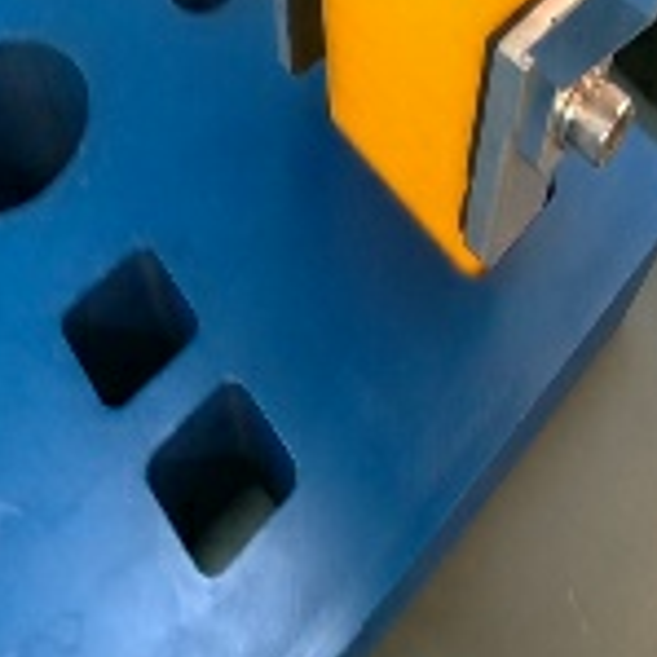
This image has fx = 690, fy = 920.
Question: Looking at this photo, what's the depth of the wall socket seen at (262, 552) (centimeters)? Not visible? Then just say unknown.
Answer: unknown

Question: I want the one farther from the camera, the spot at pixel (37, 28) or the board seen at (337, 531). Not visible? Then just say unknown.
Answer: the spot at pixel (37, 28)

